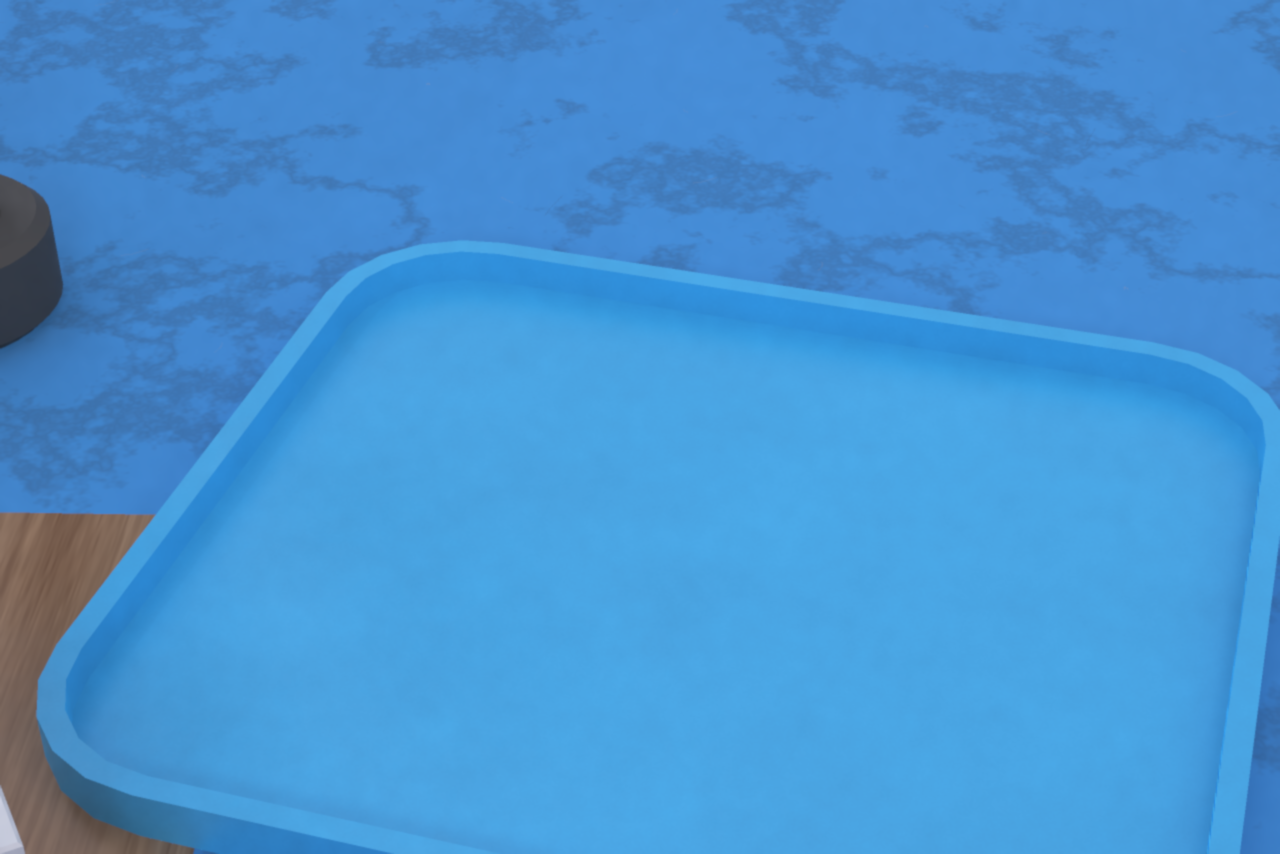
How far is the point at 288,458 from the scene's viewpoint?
2.294 ft

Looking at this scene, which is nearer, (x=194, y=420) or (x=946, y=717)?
(x=946, y=717)

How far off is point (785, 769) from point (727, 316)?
0.211 meters

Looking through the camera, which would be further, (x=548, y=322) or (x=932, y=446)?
(x=548, y=322)

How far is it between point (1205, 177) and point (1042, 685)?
0.293 metres

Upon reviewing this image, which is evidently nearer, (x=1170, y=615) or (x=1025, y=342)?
(x=1170, y=615)

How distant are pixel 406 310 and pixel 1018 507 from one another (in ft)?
0.715

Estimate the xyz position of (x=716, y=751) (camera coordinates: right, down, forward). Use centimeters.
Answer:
(2.0, 8.4, 59.5)

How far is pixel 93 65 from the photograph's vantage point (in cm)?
91.9

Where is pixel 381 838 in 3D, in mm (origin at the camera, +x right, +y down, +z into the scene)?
(-62, 99, 555)

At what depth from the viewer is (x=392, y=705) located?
2.000ft

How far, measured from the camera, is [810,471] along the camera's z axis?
0.691 m

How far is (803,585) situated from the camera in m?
0.648

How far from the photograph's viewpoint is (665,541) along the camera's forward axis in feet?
2.181

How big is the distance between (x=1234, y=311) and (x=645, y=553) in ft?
0.772

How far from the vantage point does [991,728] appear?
60.1 cm

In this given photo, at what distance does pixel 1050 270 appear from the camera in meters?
0.788
